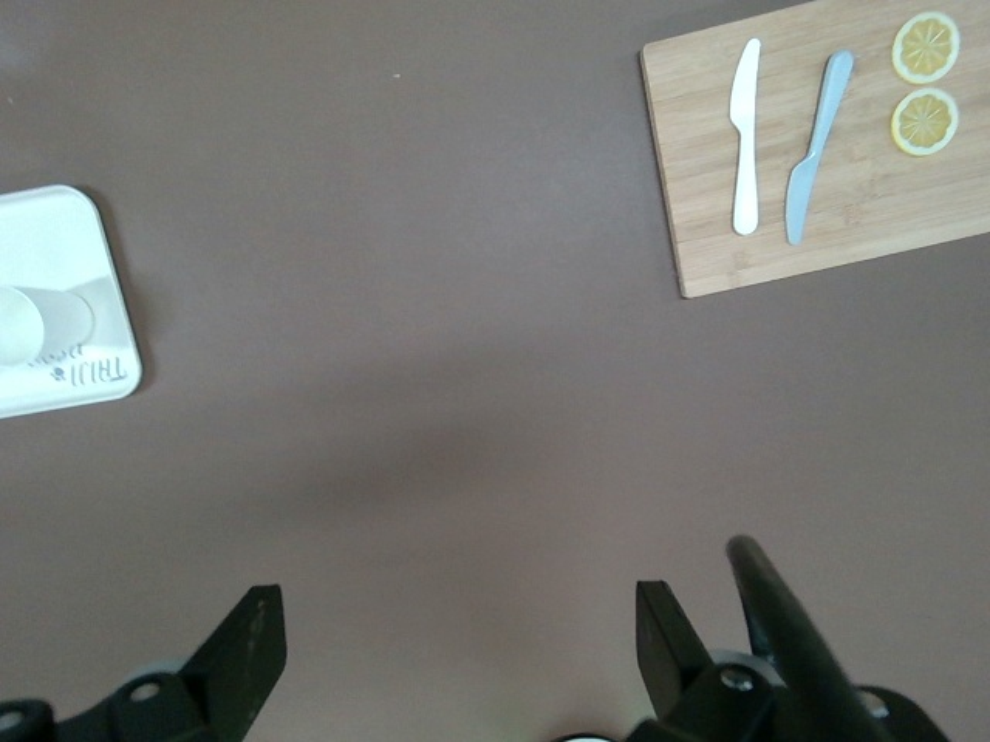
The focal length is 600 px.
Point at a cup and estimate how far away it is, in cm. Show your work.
Position in the image: (42, 320)
Edge pixels: (47, 289), (47, 354)
Size in the image = 354 - 289 = 65 px
True size ≈ 6.5 cm
Depth = focal length · true size / size in the image = 600 · 6.5 / 65 = 60.0 cm
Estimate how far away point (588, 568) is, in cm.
65.7
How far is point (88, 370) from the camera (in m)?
0.630
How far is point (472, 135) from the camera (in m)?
0.578
